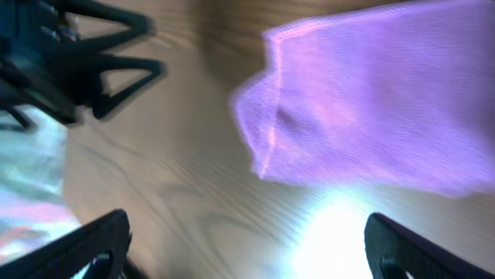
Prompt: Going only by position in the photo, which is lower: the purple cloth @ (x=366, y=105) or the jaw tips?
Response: The jaw tips.

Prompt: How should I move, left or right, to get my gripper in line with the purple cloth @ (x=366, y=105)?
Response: Right.

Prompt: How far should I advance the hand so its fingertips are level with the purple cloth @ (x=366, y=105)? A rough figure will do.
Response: 12 centimetres.

